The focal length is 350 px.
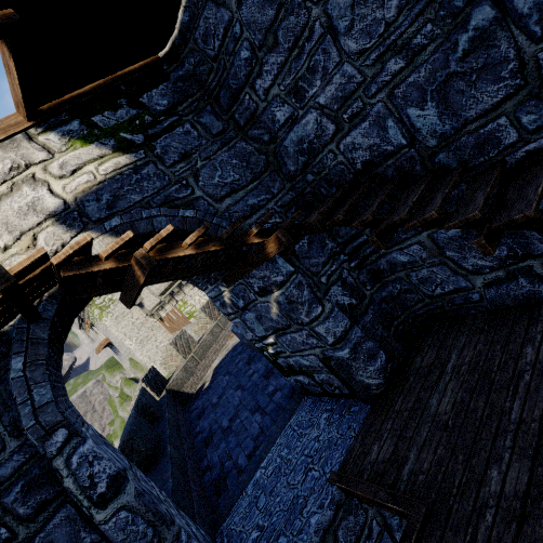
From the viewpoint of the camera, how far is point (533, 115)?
131 inches

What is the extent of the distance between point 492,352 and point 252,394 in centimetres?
624

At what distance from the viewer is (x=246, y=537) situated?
4955 millimetres

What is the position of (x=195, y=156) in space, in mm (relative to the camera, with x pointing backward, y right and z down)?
(-4956, -1116, -1672)

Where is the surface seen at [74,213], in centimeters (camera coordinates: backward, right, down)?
(-397, -234, -69)

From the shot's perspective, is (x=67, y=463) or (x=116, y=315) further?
(x=116, y=315)

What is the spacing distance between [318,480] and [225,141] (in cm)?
509

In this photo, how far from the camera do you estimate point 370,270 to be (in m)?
5.72

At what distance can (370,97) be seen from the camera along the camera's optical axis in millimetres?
4040

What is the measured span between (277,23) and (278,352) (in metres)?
4.88

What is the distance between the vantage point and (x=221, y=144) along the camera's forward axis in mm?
5229

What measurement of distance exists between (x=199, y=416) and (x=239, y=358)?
2.63 meters

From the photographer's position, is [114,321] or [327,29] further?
[114,321]

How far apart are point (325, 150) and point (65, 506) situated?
503 centimetres

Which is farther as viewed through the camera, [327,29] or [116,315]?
[116,315]

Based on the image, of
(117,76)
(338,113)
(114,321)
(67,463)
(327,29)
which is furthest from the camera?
(114,321)

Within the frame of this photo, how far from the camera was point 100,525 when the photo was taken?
3125mm

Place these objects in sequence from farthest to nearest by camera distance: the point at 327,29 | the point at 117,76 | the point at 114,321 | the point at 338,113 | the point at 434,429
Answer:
the point at 114,321 → the point at 117,76 → the point at 338,113 → the point at 434,429 → the point at 327,29

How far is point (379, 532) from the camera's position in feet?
15.1

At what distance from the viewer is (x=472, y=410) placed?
12.9 feet

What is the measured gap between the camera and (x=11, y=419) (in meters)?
3.18

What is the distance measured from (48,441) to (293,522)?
3.22 meters

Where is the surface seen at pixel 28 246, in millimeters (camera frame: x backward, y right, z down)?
(-3656, -2671, -282)
